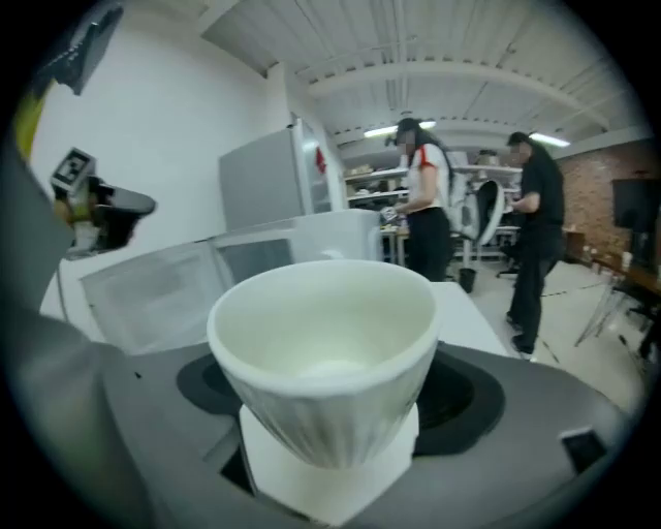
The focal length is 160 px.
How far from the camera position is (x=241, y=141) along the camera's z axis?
931 mm

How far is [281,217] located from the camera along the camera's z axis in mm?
721

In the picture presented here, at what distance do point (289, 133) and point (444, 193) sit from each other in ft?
2.828

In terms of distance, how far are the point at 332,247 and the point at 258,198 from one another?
69.1 centimetres

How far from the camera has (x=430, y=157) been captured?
0.667m

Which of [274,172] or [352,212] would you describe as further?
[274,172]

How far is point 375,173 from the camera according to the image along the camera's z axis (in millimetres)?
2785

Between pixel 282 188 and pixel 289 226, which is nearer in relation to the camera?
pixel 289 226

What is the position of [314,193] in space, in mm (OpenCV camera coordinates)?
(-82, -328, 697)

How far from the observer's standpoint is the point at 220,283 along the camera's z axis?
401 mm

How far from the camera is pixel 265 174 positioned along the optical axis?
67.0cm

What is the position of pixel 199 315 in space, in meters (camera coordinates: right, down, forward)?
(-0.360, 0.144, 0.338)

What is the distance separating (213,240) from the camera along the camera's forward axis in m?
0.371

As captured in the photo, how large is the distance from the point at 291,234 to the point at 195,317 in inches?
14.20

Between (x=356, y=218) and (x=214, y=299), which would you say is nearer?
(x=356, y=218)

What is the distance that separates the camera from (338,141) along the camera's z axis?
9.733 ft

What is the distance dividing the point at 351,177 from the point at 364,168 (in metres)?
0.304
